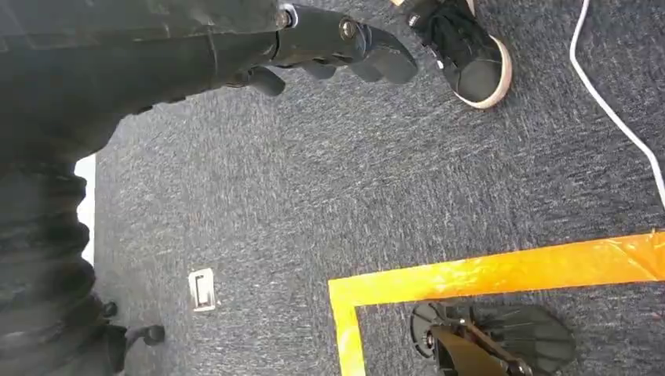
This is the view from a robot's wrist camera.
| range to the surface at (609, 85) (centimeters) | 44 |
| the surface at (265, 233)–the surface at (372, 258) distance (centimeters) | 30 |
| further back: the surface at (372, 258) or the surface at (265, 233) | surface at (265, 233) |
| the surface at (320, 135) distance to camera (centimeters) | 73 |
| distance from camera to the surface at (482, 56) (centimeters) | 47 |
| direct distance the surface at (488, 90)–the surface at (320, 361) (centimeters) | 60 |
